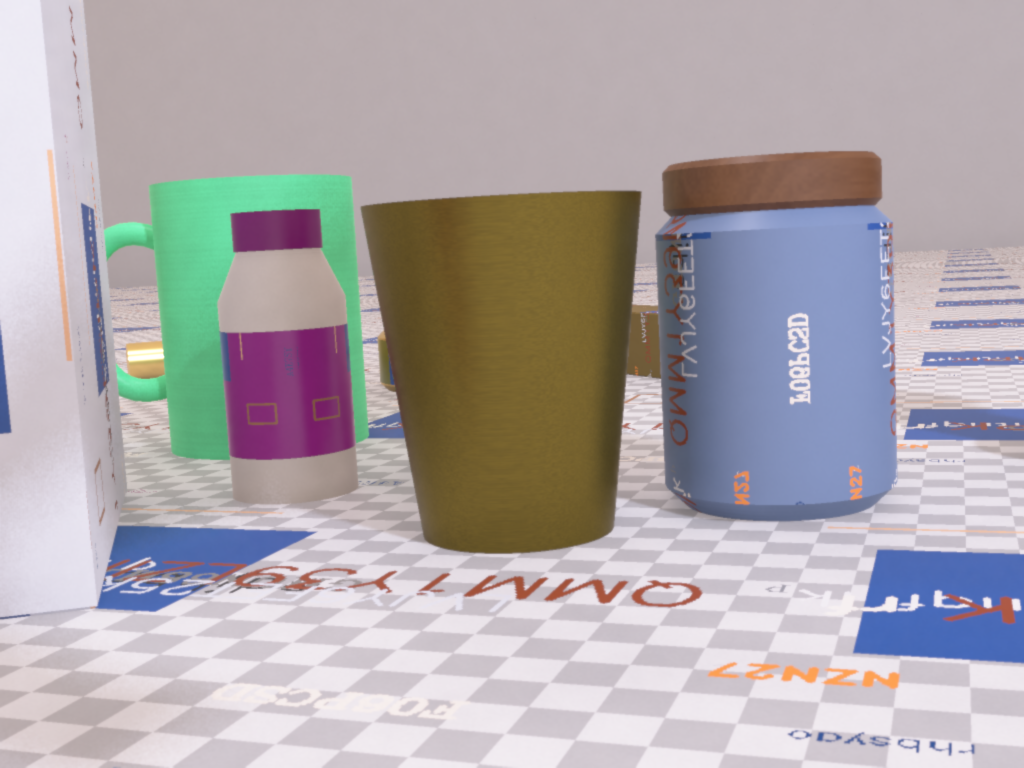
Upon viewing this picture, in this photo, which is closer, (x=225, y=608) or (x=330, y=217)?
(x=225, y=608)

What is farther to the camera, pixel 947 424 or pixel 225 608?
pixel 947 424

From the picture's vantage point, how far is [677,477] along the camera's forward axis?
365mm

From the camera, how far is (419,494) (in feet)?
1.130

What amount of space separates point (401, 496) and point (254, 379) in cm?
6.2

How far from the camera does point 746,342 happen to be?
1.117 ft

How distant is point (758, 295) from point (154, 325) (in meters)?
1.336

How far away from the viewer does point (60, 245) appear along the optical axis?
0.947 ft

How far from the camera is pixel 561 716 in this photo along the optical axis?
0.216m

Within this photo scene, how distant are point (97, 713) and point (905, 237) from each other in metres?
3.124

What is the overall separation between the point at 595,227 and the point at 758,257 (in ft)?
0.161

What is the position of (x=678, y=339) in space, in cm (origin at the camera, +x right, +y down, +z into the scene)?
(4.8, -1.3, 35.7)

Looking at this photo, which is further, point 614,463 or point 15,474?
point 614,463

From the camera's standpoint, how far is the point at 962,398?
567 millimetres

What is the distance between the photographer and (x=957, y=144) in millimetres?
3066

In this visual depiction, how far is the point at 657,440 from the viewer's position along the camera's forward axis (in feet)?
1.631

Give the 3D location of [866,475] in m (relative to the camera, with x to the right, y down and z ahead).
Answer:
(0.099, 0.025, 0.347)
